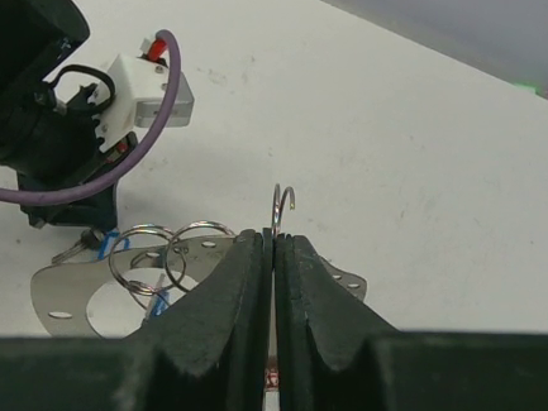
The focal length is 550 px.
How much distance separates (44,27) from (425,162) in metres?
0.441

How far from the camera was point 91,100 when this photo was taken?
0.414 metres

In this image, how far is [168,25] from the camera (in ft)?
2.156

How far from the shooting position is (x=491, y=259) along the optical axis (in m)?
0.571

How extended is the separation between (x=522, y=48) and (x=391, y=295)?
0.421 metres

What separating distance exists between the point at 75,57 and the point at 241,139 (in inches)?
8.22

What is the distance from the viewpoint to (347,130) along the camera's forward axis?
62.4 cm

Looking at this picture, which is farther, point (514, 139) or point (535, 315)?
point (514, 139)

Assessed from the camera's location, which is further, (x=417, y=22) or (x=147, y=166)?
(x=417, y=22)

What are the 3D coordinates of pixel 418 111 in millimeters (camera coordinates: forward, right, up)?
(663, 176, 115)

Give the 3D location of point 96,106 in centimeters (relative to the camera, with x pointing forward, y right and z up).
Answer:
(39.8, -12.9, 7.2)

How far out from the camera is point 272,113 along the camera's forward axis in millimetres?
618

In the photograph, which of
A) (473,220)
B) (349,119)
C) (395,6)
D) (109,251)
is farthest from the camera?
(395,6)

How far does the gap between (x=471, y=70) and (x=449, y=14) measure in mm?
82

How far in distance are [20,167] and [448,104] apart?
506 millimetres

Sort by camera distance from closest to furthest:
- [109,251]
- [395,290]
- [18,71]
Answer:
[18,71]
[109,251]
[395,290]

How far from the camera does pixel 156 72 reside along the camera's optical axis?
38.7 centimetres

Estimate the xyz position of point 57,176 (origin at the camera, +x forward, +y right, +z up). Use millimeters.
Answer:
(399, -157, 21)

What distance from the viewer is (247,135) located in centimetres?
59.4

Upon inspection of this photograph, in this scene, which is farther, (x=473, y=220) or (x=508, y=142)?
(x=508, y=142)

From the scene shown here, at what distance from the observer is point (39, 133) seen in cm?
37.1

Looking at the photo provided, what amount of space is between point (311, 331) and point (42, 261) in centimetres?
45.1

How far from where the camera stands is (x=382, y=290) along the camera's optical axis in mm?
529
